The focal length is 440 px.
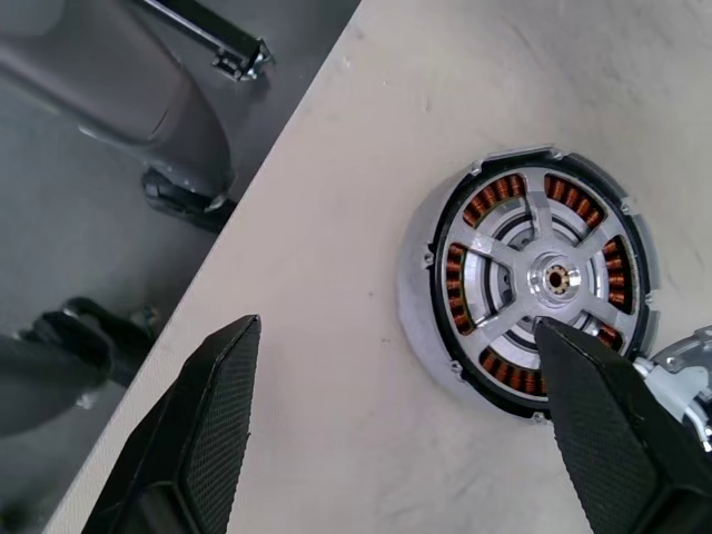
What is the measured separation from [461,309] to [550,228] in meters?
0.043

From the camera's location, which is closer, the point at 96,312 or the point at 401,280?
the point at 401,280

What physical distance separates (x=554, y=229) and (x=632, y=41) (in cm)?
11.8

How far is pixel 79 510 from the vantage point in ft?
0.387

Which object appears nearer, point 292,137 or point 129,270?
point 292,137

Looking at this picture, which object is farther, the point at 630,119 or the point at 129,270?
the point at 129,270

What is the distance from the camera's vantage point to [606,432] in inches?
2.87

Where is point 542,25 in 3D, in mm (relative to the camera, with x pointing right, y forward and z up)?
(84, 185, 103)

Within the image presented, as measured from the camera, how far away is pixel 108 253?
0.837m

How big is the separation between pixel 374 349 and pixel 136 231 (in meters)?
0.831

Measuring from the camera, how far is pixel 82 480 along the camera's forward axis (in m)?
0.119

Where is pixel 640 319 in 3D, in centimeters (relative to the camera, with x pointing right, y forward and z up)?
(10.3, 15.1, -2.1)

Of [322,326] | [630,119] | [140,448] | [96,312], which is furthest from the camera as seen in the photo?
[96,312]

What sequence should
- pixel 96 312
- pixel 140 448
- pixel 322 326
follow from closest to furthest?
pixel 140 448 < pixel 322 326 < pixel 96 312

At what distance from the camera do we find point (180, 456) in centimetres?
6.1

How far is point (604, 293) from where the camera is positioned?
0.496ft

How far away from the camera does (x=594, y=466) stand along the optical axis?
0.076m

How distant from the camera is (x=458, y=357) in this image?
14.6cm

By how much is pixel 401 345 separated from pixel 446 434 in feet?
0.120

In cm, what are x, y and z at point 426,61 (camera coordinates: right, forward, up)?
(3.0, 16.8, 7.8)

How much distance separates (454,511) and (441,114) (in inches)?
5.79

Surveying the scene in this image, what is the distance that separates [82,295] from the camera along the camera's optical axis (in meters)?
0.816

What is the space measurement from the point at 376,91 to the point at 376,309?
81 mm
